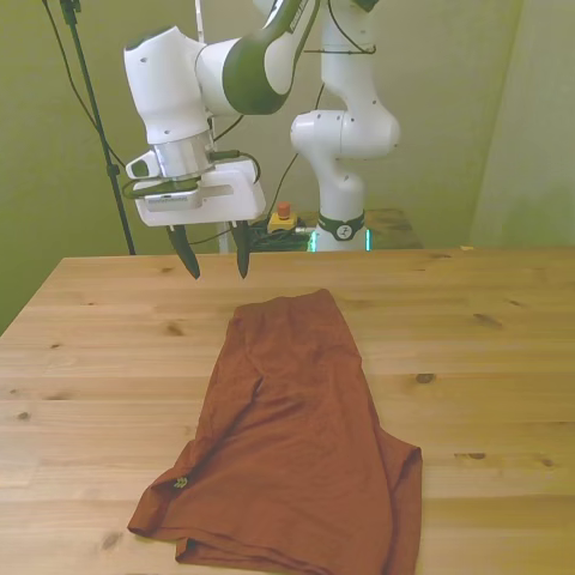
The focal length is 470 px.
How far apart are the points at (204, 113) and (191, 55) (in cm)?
7.3
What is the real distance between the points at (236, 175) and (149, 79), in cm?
15.6
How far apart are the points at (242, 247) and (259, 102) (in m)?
0.208
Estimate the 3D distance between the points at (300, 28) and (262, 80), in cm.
12.6
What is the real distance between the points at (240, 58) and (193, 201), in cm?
20.1
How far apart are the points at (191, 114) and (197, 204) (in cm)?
12.3
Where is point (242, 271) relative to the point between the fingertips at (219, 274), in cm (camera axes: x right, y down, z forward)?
3.8, -0.5, -3.2
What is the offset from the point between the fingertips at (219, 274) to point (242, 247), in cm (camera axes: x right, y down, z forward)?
3.9, -4.0, -4.7
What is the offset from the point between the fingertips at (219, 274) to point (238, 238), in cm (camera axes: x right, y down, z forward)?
3.5, -5.1, -6.4
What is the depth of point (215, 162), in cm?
65.0
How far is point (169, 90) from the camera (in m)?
0.587
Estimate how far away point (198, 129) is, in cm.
62.5
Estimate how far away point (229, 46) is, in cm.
60.1
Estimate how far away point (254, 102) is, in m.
0.602
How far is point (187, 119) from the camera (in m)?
0.613
